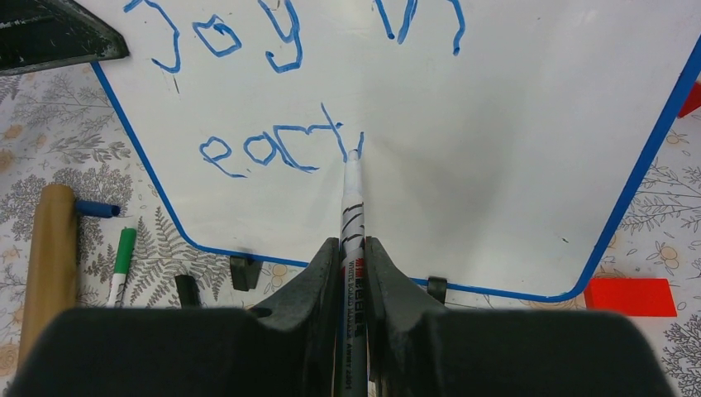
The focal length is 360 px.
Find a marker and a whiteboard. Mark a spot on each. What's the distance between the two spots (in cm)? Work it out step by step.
Marker: pixel (351, 347), depth ≈ 10.7 cm
Whiteboard: pixel (500, 95), depth ≈ 16.5 cm
Difference across the image ≈ 11.6 cm
Depth difference = 16.5 - 10.7 = 5.8 cm
Straight-line distance = sqrt(difference across the image^2 + depth difference^2) = sqrt(11.6^2 + 5.8^2) = 13.0 cm
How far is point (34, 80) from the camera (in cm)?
43.6
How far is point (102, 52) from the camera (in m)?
0.192
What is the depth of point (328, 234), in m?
0.258
